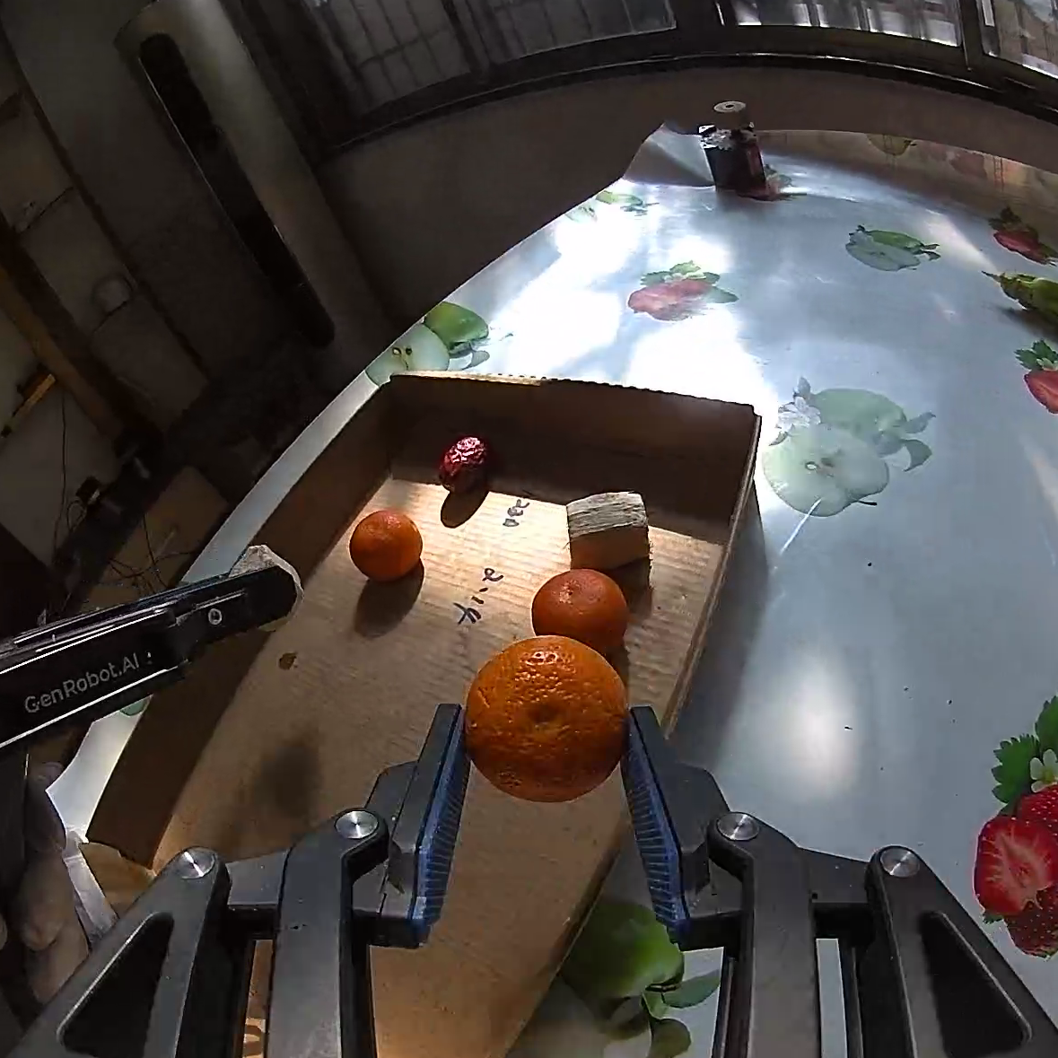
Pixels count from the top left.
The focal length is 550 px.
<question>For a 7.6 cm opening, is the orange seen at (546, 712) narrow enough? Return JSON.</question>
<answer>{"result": true}</answer>
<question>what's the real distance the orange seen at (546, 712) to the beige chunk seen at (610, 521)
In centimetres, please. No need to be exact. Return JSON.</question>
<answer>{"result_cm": 11}</answer>
